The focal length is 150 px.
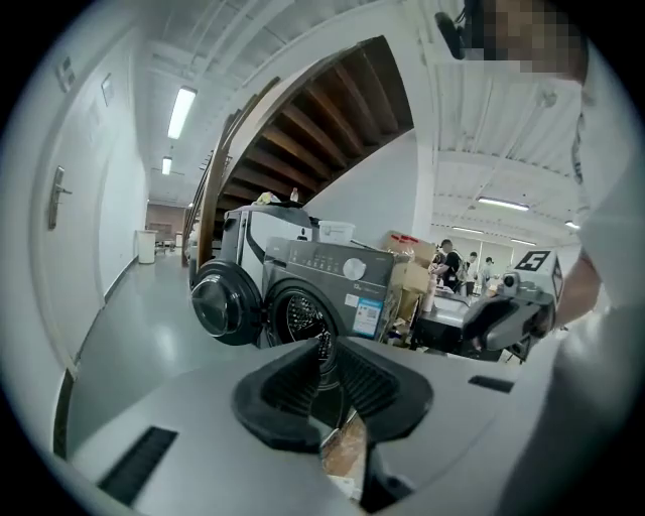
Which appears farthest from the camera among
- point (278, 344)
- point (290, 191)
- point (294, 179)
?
point (290, 191)

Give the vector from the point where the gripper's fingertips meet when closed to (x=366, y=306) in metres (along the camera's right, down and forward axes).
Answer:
(0.113, 0.086, 0.314)

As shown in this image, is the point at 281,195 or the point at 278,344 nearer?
the point at 278,344

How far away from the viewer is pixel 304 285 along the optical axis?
559 millimetres

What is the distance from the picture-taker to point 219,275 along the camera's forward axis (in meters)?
0.669

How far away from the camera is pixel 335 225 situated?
2.117 feet

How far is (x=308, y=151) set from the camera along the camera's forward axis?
160.1cm

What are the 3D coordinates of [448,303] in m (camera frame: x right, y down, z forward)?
(0.988, 0.357, 0.992)

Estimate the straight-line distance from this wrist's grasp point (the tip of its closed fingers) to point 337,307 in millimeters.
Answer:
376

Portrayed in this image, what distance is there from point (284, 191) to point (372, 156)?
1.310m

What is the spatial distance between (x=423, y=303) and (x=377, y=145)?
1990mm

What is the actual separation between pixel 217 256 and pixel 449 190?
495.2cm

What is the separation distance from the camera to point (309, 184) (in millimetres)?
2083

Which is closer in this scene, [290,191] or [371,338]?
[371,338]

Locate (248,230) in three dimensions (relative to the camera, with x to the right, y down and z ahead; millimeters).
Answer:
(-535, -202, 991)

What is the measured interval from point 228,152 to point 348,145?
1491 millimetres

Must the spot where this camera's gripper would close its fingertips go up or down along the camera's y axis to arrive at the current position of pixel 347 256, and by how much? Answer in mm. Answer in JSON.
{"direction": "up", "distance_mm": 61}

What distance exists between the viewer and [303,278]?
1.809ft

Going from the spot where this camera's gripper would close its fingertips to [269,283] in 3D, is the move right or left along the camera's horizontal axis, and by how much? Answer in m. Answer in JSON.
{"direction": "left", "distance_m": 0.266}

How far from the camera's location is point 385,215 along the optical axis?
5.887 feet

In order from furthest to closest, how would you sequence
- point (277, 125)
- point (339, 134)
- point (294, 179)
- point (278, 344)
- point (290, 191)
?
point (290, 191), point (294, 179), point (339, 134), point (277, 125), point (278, 344)

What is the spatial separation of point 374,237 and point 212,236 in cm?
200.5

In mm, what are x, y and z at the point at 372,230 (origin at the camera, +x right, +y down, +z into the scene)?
(610, -371, 1890)

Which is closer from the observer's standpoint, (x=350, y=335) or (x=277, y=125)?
(x=350, y=335)

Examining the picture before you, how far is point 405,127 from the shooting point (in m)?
1.427

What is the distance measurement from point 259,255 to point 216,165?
1452mm

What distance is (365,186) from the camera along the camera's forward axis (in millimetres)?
1889
